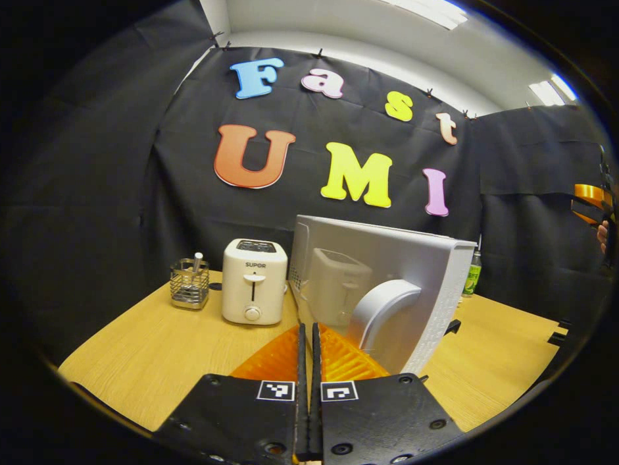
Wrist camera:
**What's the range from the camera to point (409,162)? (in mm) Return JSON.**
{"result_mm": 907}

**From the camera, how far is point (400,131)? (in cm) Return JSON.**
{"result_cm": 90.2}

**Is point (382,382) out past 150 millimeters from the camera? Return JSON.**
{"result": false}

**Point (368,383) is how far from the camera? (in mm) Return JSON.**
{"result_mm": 61}

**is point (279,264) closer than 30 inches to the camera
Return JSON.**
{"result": true}

